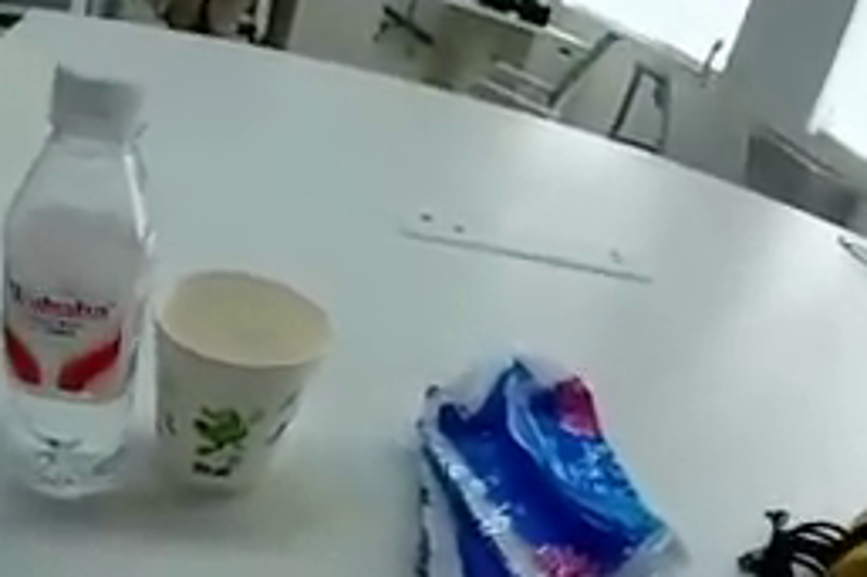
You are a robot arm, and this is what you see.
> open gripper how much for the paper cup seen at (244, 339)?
Around 2.4 inches, I'd say.
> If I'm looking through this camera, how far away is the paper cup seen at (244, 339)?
Maybe 11.9 inches.
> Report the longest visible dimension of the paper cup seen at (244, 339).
I'd guess 3.8 inches.
